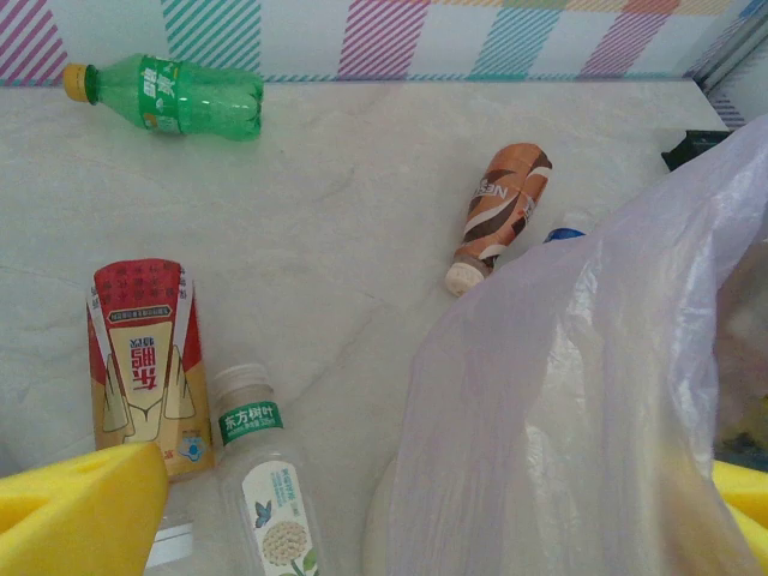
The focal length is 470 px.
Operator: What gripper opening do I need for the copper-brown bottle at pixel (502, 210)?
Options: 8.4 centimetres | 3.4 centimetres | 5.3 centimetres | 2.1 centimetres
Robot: 5.3 centimetres
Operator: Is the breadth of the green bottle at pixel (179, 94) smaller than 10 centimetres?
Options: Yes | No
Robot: Yes
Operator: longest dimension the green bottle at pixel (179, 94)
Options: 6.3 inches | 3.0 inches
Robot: 6.3 inches
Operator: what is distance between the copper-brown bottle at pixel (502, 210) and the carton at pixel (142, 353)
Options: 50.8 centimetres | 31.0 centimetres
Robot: 31.0 centimetres
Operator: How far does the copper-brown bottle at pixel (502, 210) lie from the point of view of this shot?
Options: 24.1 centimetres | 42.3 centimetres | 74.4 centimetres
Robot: 42.3 centimetres
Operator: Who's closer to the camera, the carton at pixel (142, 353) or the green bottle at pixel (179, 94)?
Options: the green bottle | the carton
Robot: the carton
